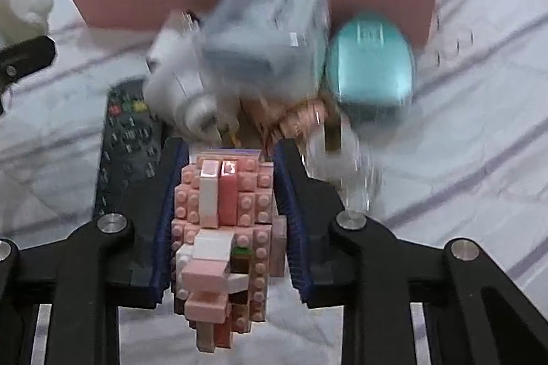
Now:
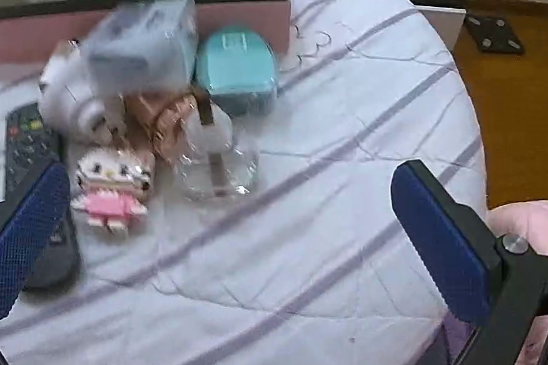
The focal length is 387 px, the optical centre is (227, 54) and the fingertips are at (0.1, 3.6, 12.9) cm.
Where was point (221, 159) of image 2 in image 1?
[340, 181]
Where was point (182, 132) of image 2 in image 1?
[303, 152]
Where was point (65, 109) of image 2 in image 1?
[173, 99]
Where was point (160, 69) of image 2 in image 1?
[285, 74]
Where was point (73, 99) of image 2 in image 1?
[182, 90]
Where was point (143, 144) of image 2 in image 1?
[256, 147]
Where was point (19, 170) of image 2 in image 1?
[116, 158]
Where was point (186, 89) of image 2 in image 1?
[313, 95]
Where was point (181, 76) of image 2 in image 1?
[308, 82]
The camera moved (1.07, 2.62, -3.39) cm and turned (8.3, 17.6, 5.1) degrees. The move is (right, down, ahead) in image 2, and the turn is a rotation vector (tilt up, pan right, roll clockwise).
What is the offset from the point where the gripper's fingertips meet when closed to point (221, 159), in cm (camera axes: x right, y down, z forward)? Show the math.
Match in image 1: (340, 181)
Lens distortion: noticeable, but triangulation still works here
Without the rotation = (340, 181) rotated by (-8.3, -17.6, -5.1) degrees = (234, 234)
Shift in y = 234 - 159 = 75 px
Pixels from centre = 234 - 54 = 180 px
Depth = (focal length × move down - pixels from centre × move ahead) / shift = (387 × 2.62 - 180 × (-3.39)) / 75 = (1013.94 - (-610.2)) / 75 = 1624.14 / 75 = 21.7 cm
Right of the camera ≈ -0.4 cm
Down from the camera ≈ 6.0 cm
From the fingertips = (right, down, depth) - fingertips = (-0.4, 6.0, 21.7) - (0.1, 3.6, 12.9) = (-0.5, 2.4, 8.8) cm
Between the fingers? no
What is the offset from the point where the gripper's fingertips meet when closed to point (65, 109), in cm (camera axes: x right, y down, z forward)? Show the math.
Match in image 1: (173, 99)
Lens distortion: noticeable, but triangulation still works here
Without the rotation = (173, 99) rotated by (-8.3, -17.6, -5.1) degrees = (46, 176)
Shift in y = 176 - 109 = 67 px
Pixels from centre = 176 - 54 = 122 px
Depth = (focal length × move down - pixels from centre × move ahead) / shift = (387 × 2.62 - 122 × (-3.39)) / 67 = (1013.94 - (-413.58)) / 67 = 1427.52 / 67 = 21.3 cm
Right of the camera ≈ -9.5 cm
Down from the camera ≈ 3.2 cm
From the fingertips = (right, down, depth) - fingertips = (-9.5, 3.2, 21.3) - (0.1, 3.6, 12.9) = (-9.6, -0.4, 8.4) cm
Between the fingers? no
